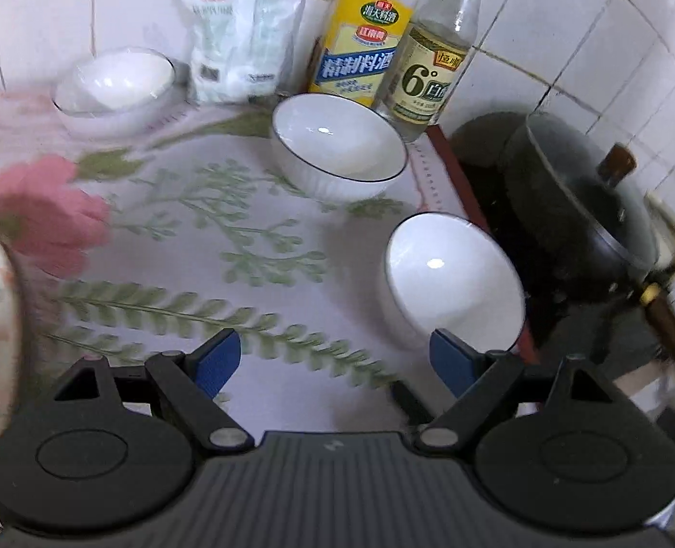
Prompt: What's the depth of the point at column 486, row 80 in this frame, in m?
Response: It's roughly 0.405m from the lens.

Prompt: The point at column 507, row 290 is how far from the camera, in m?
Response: That's 0.262m.

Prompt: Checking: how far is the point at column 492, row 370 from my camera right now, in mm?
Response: Approximately 88mm.

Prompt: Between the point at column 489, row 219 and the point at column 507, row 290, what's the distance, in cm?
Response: roughly 16.4cm

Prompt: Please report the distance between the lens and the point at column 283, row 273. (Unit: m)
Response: That's 0.269m.

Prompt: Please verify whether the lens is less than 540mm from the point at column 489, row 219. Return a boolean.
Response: true

